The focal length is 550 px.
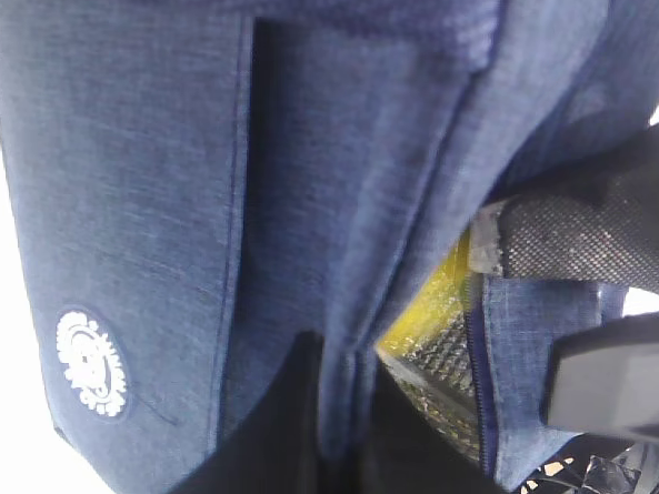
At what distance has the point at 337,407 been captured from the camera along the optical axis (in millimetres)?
90

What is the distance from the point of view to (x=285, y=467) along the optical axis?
0.072m

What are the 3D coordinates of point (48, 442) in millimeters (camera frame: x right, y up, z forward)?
(-148, -103, 293)

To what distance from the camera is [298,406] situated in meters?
0.087

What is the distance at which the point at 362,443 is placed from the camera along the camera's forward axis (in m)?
0.079

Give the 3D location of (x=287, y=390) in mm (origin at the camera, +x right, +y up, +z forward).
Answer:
(-7, -24, 93)

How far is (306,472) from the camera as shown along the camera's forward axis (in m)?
0.072

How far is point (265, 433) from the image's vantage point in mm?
80

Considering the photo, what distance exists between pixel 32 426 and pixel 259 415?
25.3 cm

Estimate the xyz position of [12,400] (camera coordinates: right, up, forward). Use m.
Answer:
(-0.158, -0.076, 0.276)

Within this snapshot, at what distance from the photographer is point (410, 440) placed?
0.079 meters

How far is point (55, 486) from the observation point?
30.3 centimetres

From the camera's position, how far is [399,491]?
66mm
